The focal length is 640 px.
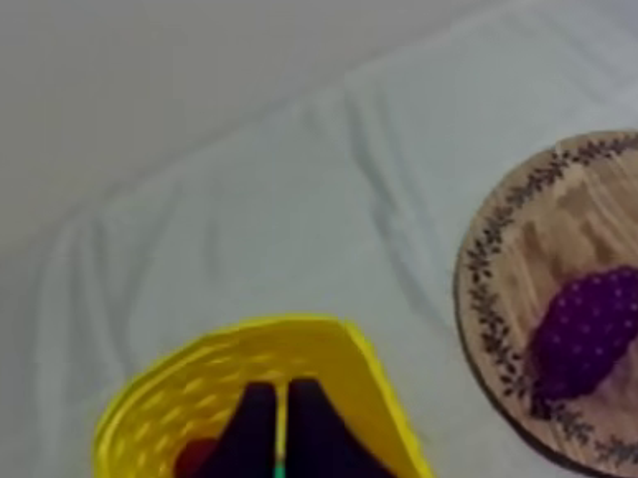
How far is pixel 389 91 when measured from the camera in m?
0.677

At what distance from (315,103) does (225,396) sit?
37.5 cm

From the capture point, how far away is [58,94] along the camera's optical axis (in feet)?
2.001

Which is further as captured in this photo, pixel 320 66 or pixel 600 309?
pixel 320 66

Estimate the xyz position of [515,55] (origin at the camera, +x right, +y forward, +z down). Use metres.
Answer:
(0.216, 0.655, -0.200)

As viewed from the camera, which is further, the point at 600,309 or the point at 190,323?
the point at 190,323

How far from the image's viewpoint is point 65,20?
1.858 ft

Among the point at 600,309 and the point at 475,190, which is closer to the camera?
the point at 600,309

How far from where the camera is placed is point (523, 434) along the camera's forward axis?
1.414 feet

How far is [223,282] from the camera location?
59.5 centimetres

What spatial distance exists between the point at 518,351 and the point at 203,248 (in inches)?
12.69

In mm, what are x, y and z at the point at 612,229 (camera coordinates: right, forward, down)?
(249, 500, -9)

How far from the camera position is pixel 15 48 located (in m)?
0.567

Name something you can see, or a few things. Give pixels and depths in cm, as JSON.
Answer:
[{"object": "pale wall", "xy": [42, 74], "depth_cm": 59.2}, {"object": "grapes", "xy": [591, 328], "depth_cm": 42.9}, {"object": "basket", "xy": [190, 386], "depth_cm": 42.8}]

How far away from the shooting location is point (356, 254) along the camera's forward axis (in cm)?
56.6

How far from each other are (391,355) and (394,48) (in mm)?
379

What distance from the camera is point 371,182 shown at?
0.612 meters

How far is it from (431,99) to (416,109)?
21mm
